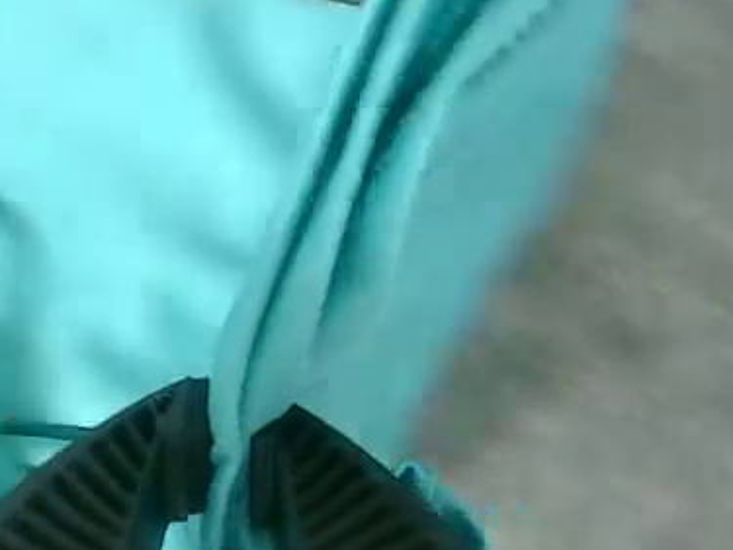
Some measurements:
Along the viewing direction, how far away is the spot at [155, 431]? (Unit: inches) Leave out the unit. 4.6
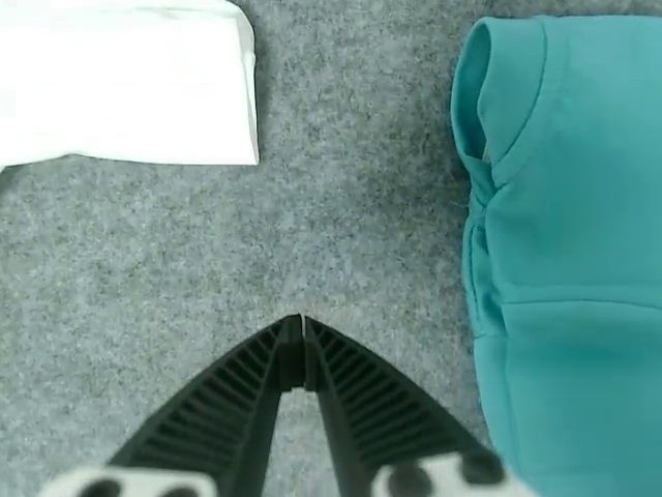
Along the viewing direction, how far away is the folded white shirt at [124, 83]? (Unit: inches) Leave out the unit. 7.7
